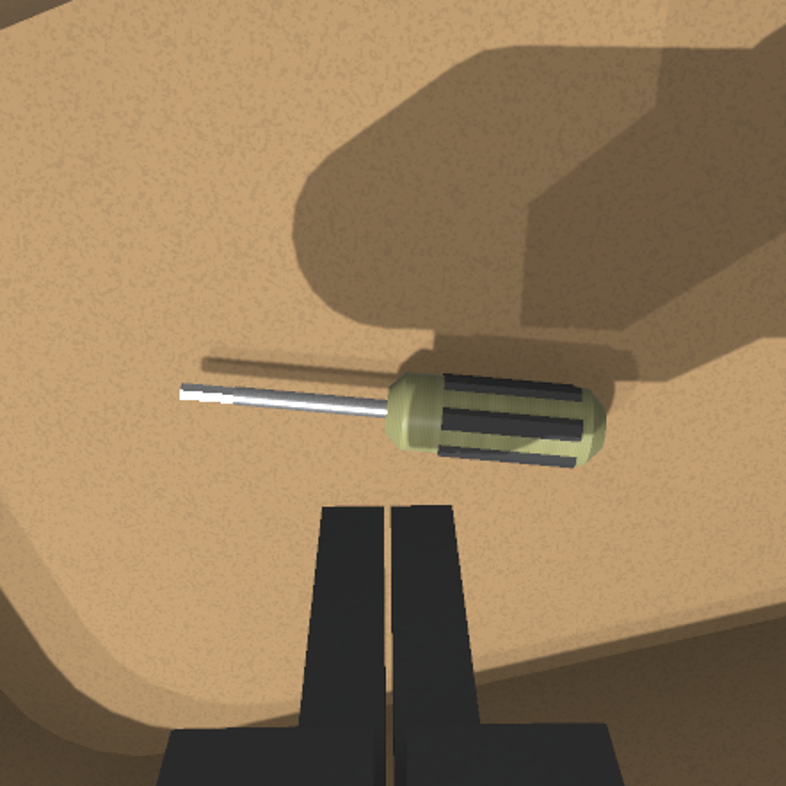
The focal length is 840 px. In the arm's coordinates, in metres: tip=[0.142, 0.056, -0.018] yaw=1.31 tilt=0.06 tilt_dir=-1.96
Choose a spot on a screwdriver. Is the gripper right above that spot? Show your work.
Screwdriver: at (457, 415)
Spot straight below the gripper: (397, 437)
Offset right in the image ≈ 0.011 m
Offset up in the image ≈ 0.006 m
Image right, in the arm's axes = (cos(yaw), sin(yaw)) = (cos(1.31), sin(1.31)) = (0.258, 0.966)
Image up, in the arm's axes = (-sin(yaw), cos(yaw)) = (-0.966, 0.258)
Move = offset right × image right + offset up × image up = 0.011 × (0.258, 0.966) + 0.006 × (-0.966, 0.258) = (-0.003, 0.012) m
New position = tip + move = (0.142, 0.056) + (-0.003, 0.012) = (0.139, 0.068) m
Distance to move = √((-0.003)² + 0.012²) = 0.012 m
Lined up (within 0.02 m)? 0.012 < 0.02, so yes
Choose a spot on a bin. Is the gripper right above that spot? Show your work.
Bin: at (352, 210)
Spot straight below the gripper: (397, 437)
Offset right in the image ≈ -0.008 m
Offset up in the image ≈ 0.038 m
Image right, in the arm's axes = (cos(yaw), sin(yaw)) = (cos(1.31), sin(1.31)) = (0.258, 0.966)
Image up, in the arm's axes = (-sin(yaw), cos(yaw)) = (-0.966, 0.258)
Move = offset right × image right + offset up × image up = -0.008 × (0.258, 0.966) + 0.038 × (-0.966, 0.258) = (-0.039, 0.002) m
New position = tip + move = (0.142, 0.056) + (-0.039, 0.002) = (0.103, 0.058) m
Distance to move = √((-0.039)² + 0.002²) = 0.039 m
Lined up (within 0.02 m)? 0.039 ≥ 0.02, so no
